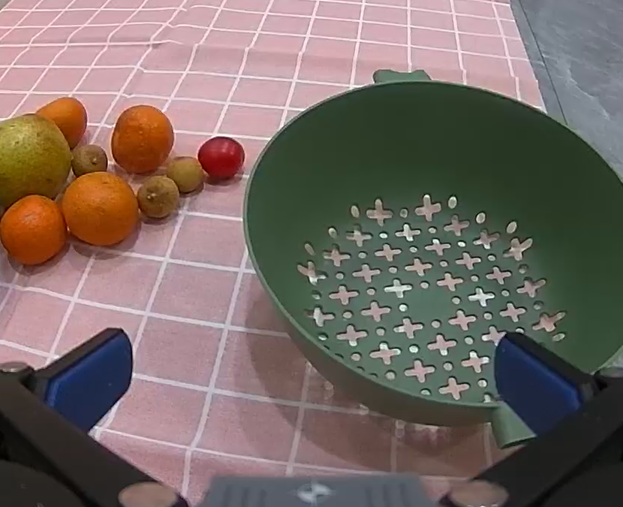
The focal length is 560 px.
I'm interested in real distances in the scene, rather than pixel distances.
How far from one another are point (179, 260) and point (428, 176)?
15.6cm

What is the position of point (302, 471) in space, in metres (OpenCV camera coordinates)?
(-0.004, 0.103, 0.252)

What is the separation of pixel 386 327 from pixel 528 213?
4.23 inches

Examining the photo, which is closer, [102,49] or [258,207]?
[258,207]

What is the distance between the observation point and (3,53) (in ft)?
1.573

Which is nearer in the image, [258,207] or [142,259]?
[258,207]

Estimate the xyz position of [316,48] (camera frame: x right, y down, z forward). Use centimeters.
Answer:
(0.4, -18.0, 47.3)

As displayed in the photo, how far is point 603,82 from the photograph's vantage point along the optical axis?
3.808 feet

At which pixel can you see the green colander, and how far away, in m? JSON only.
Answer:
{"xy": [448, 252], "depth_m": 0.313}

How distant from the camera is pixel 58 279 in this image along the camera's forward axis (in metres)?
0.311

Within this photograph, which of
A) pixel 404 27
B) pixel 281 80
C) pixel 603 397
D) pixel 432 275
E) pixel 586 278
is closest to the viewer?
pixel 603 397

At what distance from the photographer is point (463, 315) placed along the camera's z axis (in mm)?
287

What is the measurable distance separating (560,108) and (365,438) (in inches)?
41.47

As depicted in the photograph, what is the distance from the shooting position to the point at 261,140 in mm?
396

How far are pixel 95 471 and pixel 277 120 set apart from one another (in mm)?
369

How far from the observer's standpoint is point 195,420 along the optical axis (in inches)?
10.53

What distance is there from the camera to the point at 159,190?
330 mm

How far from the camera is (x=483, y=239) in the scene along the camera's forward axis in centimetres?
31.8
